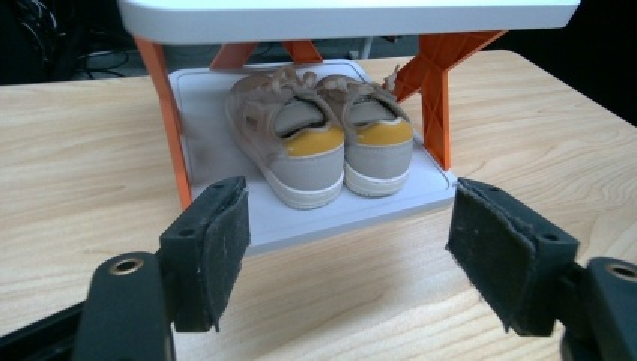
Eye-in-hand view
Compared with the spot at <373, 68>, is the spot at <217, 100> closer to the camera? Write 1 for yes and 0 for no. Answer: 1
does the spot at <132, 260> sit closer to the lens than the spot at <498, 101> does
Write 1 for yes and 0 for no. Answer: 1
What's the distance to the spot at <268, 38> from the camera position? Give it in cm. Number only. Answer: 13.1
So how far away from us is the spot at <585, 324> in this picture? Give it in cm. Number only. Answer: 6.1
distance the spot at <256, 188> and the spot at <132, 260>
Give it in cm. Number only. Answer: 21.7
